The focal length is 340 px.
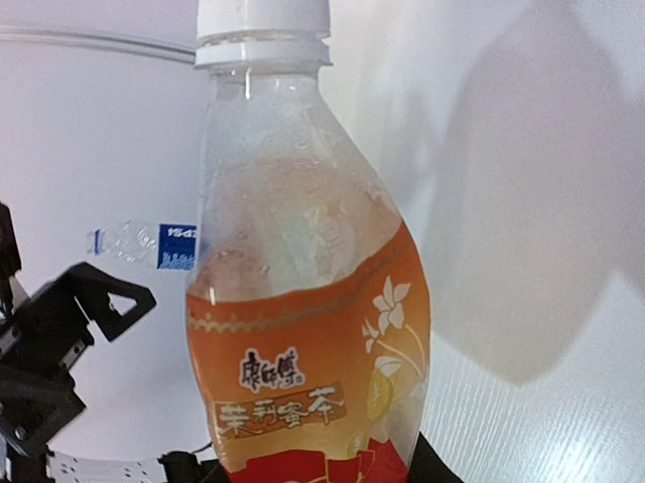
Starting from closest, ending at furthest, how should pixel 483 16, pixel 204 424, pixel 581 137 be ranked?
pixel 581 137, pixel 483 16, pixel 204 424

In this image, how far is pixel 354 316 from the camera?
0.056m

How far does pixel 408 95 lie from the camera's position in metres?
0.244

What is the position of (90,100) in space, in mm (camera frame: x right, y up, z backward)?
(-443, 266, -510)

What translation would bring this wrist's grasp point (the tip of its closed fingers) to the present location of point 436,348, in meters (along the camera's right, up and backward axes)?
(0.072, -0.018, -0.116)

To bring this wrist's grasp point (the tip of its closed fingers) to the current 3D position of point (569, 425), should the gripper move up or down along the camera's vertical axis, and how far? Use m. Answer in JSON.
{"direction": "down", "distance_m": 0.041}

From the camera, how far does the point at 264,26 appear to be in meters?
0.058

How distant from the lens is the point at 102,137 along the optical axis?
536mm

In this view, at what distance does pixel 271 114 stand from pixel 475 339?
178 mm

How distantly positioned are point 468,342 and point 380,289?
0.158 m

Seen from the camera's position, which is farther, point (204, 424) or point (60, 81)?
point (204, 424)

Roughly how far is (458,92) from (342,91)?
147mm

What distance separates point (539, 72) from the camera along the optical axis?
0.498 feet

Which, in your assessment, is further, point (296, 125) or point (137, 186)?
point (137, 186)

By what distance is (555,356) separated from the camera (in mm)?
141

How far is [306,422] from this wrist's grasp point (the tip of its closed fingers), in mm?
49

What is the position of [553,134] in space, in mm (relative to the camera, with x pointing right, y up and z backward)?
(122, 56, -148)

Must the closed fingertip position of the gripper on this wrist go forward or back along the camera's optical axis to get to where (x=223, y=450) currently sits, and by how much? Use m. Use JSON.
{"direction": "back", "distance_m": 0.043}

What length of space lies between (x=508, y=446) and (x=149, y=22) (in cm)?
71.8

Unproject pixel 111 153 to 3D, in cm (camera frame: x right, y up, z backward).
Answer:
(-40.3, 16.5, -55.2)

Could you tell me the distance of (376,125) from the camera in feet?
0.902

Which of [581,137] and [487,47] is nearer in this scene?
[581,137]

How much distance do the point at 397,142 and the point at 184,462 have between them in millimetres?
583

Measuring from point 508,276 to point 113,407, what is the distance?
796mm

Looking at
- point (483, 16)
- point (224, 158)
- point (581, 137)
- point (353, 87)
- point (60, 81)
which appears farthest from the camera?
point (60, 81)

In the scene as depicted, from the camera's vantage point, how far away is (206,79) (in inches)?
24.83

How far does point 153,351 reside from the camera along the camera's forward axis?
64.2 cm
